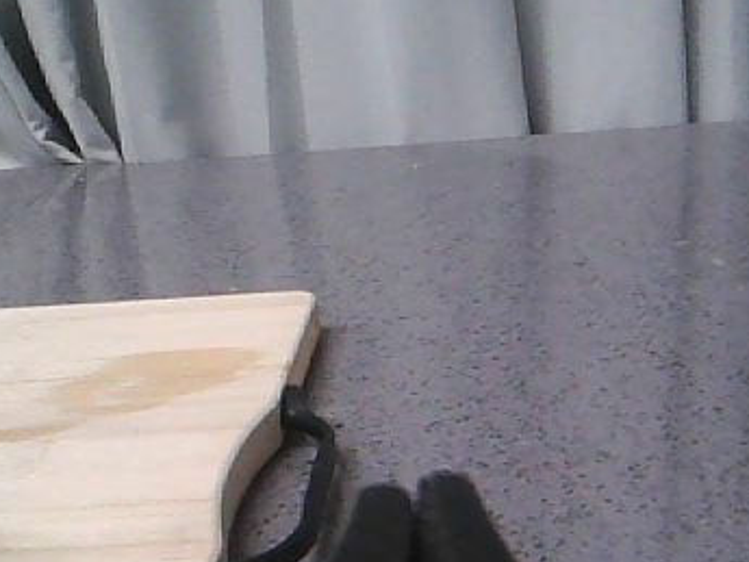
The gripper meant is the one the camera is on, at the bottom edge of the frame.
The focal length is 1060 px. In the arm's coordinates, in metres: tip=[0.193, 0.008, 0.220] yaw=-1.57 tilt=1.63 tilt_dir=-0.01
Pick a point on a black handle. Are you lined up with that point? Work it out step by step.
Black handle: at (322, 482)
Going straight down, the gripper lands: below the picture
Error right in the picture ≈ -0.041 m
Error up in the picture ≈ 0.179 m
Picture right, in the arm's axes = (cos(yaw), sin(yaw)) = (cos(-1.57), sin(-1.57)) = (0.001, -1.000)
Picture up, in the arm's axes = (-sin(yaw), cos(yaw)) = (1.000, 0.001)
Move = error right · picture right + error up · picture up = -0.041 · (0.001, -1.000) + 0.179 · (1.000, 0.001) = (0.179, 0.041) m
Target = tip + move = (0.193, 0.008) + (0.179, 0.041) = (0.372, 0.049) m
Distance to move = √(0.179² + 0.041²) = 0.184 m
Lined up (within 0.02 m)? 0.184 ≥ 0.02, so no
